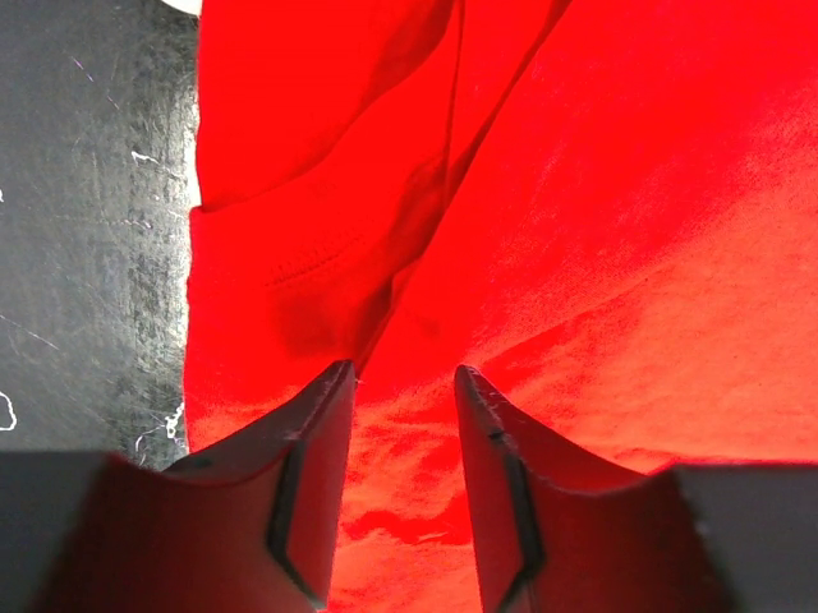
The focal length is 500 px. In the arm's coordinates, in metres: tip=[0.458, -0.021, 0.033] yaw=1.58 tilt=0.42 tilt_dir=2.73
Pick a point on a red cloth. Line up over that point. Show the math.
Red cloth: at (569, 207)
Spot straight below the gripper: (401, 366)
Error right in the picture ≈ 0.045 m
Error up in the picture ≈ 0.049 m
Picture right, in the arm's axes = (cos(yaw), sin(yaw)) = (cos(1.58), sin(1.58)) = (-0.009, 1.000)
Picture up, in the arm's axes = (-sin(yaw), cos(yaw)) = (-1.000, -0.009)
Move = error right · picture right + error up · picture up = 0.045 · (-0.009, 1.000) + 0.049 · (-1.000, -0.009) = (-0.049, 0.045) m
Goal = tip + move = (0.458, -0.021) + (-0.049, 0.045) = (0.409, 0.024) m
Distance to move = √((-0.049)² + 0.045²) = 0.067 m
Lined up to begin with (within 0.02 m)? 0.067 ≥ 0.02, so no
